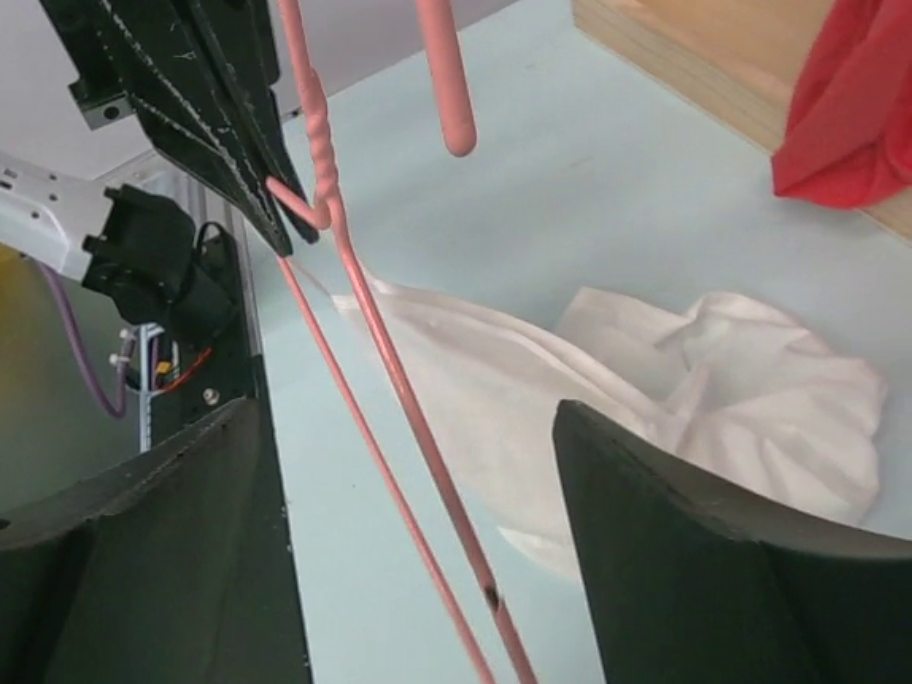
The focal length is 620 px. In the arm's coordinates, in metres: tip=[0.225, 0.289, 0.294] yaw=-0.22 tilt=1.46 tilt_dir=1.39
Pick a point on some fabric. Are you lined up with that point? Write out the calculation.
Fabric: pixel (733, 388)
Where the gripper would land if lowered straight down: (565, 603)
Offset right in the picture ~ 0.121 m
Offset up in the picture ~ 0.118 m
Picture right, in the arm's axes = (cos(yaw), sin(yaw)) = (cos(-0.22), sin(-0.22)) = (0.976, -0.218)
Picture up, in the arm's axes = (-sin(yaw), cos(yaw)) = (0.218, 0.976)
Move = offset right * picture right + offset up * picture up = 0.121 * (0.976, -0.218) + 0.118 * (0.218, 0.976) = (0.144, 0.089) m
Goal = tip + move = (0.225, 0.289) + (0.144, 0.089) = (0.369, 0.378) m
Length of the move = sqrt(0.144**2 + 0.089**2) = 0.169 m
Lined up (within 0.02 m)? 0.169 >= 0.02, so no
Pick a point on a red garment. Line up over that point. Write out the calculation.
Red garment: pixel (842, 155)
Where the gripper would land if lowered straight down: (565, 603)
Offset right in the picture ~ 0.199 m
Offset up in the picture ~ 0.216 m
Picture right, in the arm's axes = (cos(yaw), sin(yaw)) = (cos(-0.22), sin(-0.22)) = (0.976, -0.218)
Picture up, in the arm's axes = (-sin(yaw), cos(yaw)) = (0.218, 0.976)
Move = offset right * picture right + offset up * picture up = 0.199 * (0.976, -0.218) + 0.216 * (0.218, 0.976) = (0.241, 0.167) m
Goal = tip + move = (0.225, 0.289) + (0.241, 0.167) = (0.466, 0.456) m
Length of the move = sqrt(0.241**2 + 0.167**2) = 0.293 m
Lined up before the move (within 0.02 m)? 0.293 >= 0.02, so no
